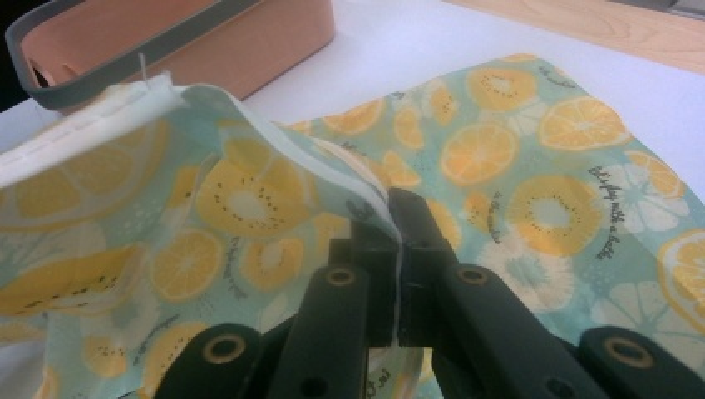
nearest pick (the spot at (x=517, y=301), the spot at (x=178, y=17)) = spot at (x=517, y=301)
lens-to-spot at (x=463, y=19) distance (centimetres) = 34.7
sensor-to-spot at (x=77, y=95) distance (centimetres) = 24.5
camera distance difference the spot at (x=441, y=59) vs the spot at (x=679, y=167) (centimetres) = 9.9
the spot at (x=684, y=133) to the spot at (x=441, y=59) dist (centimetres) = 18.0
estimated depth of the spot at (x=684, y=133) (centimetres) = 23.0
measured distance the spot at (x=178, y=17) to the spot at (x=679, y=167) (centimetres) = 49.4
